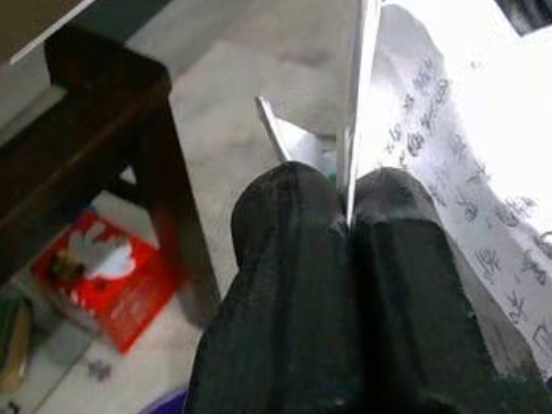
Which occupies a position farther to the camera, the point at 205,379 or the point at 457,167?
the point at 457,167

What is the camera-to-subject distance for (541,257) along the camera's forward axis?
0.12 meters

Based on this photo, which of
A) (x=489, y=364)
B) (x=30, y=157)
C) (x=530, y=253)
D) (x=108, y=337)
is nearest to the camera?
(x=489, y=364)

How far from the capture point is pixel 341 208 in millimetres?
87

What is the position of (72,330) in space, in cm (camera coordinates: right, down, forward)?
(-27.3, 16.5, 87.6)

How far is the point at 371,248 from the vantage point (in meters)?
0.07

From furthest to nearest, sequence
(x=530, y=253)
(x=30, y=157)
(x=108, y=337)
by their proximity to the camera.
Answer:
(x=108, y=337) → (x=30, y=157) → (x=530, y=253)

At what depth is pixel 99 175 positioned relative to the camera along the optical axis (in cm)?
53.0

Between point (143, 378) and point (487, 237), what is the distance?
2.580 ft

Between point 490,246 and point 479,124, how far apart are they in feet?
0.08

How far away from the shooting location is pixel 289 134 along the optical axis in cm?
13.0

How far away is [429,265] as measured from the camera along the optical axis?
0.07 m

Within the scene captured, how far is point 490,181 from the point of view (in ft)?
0.41

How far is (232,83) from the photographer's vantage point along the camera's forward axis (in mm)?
1166

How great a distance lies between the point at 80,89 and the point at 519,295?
18.59 inches

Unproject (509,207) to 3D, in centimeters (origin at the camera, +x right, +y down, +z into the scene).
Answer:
(4.5, 0.0, 12.3)

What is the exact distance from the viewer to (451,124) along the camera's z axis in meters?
0.13

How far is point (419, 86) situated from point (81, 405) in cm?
80.8

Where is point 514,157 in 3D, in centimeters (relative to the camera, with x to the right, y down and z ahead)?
(4.6, -0.9, 12.4)

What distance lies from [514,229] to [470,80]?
3.0 cm

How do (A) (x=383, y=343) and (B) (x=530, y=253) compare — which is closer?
(A) (x=383, y=343)
